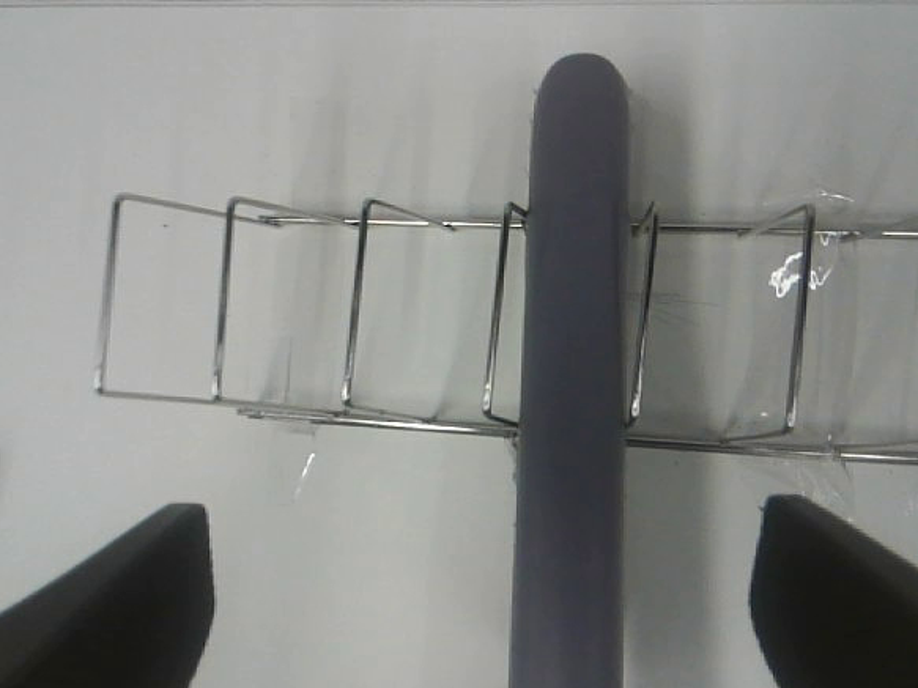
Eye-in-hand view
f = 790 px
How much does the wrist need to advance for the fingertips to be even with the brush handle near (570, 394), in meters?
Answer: 0.104 meters
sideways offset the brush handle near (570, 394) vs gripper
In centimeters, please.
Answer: 2.8 centimeters right
